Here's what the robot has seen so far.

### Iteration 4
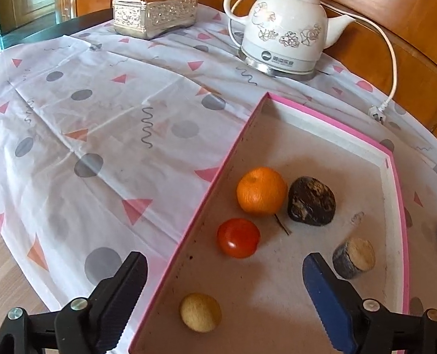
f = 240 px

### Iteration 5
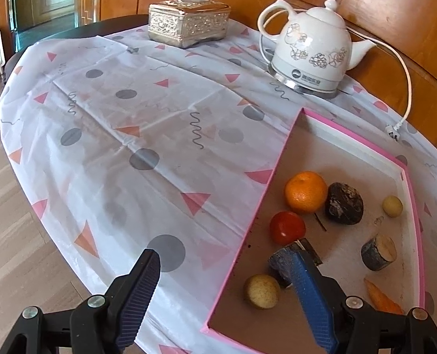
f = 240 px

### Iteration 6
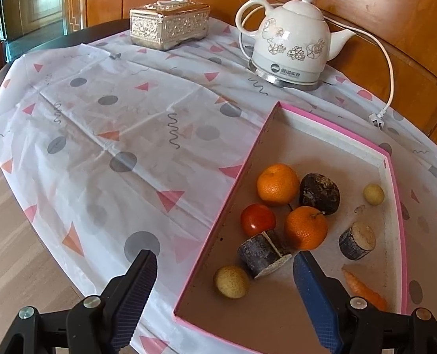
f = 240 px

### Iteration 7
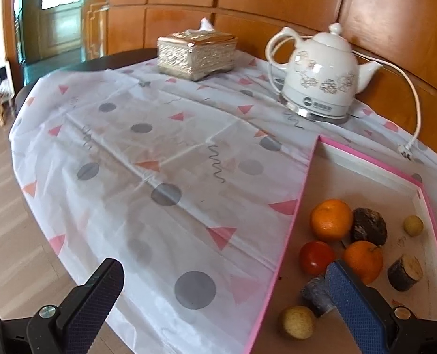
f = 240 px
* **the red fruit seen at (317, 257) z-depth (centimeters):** 17
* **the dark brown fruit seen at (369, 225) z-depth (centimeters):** 20
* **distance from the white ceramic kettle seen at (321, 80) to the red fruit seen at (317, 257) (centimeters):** 33
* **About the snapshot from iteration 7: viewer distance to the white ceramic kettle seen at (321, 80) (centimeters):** 38
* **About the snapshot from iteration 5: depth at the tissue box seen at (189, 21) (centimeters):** 43
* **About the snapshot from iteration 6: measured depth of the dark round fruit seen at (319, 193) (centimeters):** 22
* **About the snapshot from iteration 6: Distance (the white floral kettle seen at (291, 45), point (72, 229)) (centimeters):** 42
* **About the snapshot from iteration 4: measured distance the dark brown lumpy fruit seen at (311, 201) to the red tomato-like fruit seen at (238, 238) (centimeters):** 7
